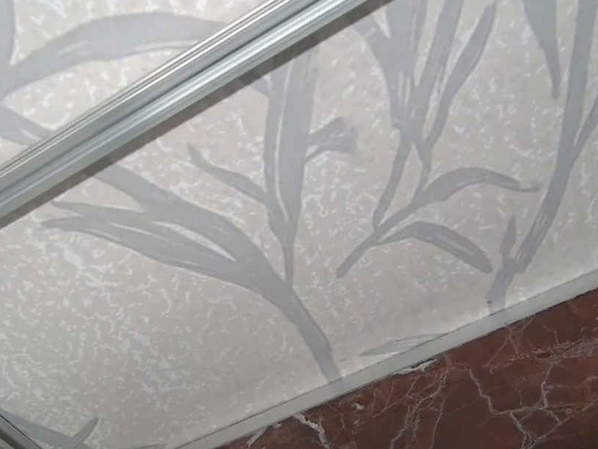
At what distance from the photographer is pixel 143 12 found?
1.261 feet

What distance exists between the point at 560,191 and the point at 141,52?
1.411 feet

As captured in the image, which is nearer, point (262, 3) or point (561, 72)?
point (262, 3)

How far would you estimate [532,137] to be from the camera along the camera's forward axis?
51.5cm

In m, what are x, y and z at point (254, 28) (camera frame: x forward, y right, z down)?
(0.380, -0.036, -0.135)

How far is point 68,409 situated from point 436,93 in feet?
1.728

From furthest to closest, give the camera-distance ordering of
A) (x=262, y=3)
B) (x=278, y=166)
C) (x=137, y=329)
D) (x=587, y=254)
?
1. (x=587, y=254)
2. (x=137, y=329)
3. (x=278, y=166)
4. (x=262, y=3)

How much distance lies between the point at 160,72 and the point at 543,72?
1.100 ft

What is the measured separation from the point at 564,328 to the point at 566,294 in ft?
0.143

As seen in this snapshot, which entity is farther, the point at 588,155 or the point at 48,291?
the point at 588,155

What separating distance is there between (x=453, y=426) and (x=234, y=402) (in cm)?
26.0

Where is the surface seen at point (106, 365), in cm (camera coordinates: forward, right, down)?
(54.9, -22.8, 15.5)

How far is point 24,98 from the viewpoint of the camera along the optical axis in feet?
1.288

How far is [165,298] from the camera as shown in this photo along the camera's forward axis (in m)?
0.521

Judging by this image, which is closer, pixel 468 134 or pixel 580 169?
pixel 468 134

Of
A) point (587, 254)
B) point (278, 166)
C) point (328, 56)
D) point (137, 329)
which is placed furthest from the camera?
point (587, 254)

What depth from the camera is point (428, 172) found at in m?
0.512

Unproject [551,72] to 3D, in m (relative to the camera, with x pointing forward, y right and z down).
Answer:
(0.486, 0.217, -0.122)

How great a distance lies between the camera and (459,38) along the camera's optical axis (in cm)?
45.1

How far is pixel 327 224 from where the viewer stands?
516 mm

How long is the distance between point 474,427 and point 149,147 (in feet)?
1.315

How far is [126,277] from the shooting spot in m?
0.498

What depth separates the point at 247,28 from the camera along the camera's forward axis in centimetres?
37.9
